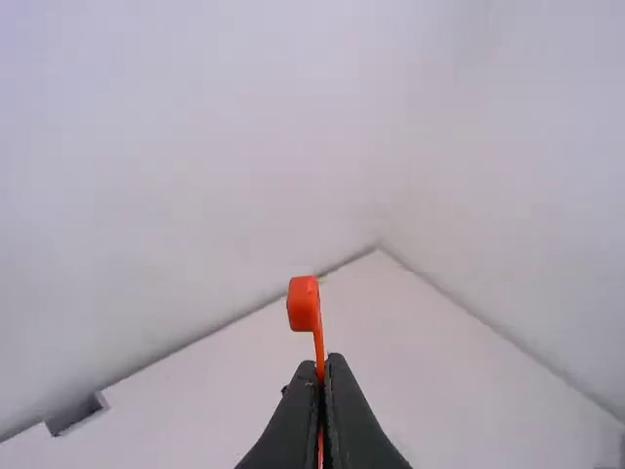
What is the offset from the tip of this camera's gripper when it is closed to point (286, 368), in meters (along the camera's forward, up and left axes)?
(0.553, -0.188, 0.059)

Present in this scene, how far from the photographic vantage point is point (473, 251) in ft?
3.086

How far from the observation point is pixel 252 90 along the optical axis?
45.2cm

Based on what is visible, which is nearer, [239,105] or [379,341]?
[239,105]

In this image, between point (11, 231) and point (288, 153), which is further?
point (288, 153)

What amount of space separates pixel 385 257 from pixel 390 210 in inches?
5.49

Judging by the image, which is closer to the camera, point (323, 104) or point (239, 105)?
point (239, 105)

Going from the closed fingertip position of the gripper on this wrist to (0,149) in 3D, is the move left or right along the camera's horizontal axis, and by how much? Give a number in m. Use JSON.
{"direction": "left", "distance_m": 0.253}

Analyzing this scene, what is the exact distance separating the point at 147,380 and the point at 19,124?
0.391 meters

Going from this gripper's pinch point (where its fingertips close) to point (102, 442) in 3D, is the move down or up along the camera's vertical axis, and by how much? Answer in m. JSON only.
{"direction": "down", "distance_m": 0.217}

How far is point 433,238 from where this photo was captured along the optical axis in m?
1.000

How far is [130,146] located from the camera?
1.237 ft

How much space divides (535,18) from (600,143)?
27.9cm

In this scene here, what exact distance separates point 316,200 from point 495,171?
0.444 m

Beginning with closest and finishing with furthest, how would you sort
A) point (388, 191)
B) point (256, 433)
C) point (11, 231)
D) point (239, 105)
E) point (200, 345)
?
point (11, 231), point (239, 105), point (256, 433), point (200, 345), point (388, 191)

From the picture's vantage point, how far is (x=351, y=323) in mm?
798

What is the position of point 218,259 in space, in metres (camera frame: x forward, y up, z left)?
(0.581, -0.032, 0.156)

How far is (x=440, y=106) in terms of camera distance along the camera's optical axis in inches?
35.34

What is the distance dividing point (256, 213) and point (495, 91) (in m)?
0.605

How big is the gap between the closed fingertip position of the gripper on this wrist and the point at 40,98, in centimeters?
33.6

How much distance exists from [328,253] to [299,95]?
42.3 cm

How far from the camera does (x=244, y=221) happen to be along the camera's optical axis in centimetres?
57.9

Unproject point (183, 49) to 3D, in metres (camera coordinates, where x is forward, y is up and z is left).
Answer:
(0.363, 0.181, 0.132)

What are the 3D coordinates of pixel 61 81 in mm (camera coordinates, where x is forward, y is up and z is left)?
(304, 126, 210)

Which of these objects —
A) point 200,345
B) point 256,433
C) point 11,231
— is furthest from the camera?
point 200,345

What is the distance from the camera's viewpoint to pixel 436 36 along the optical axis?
0.705 meters

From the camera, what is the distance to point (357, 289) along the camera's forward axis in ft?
2.959
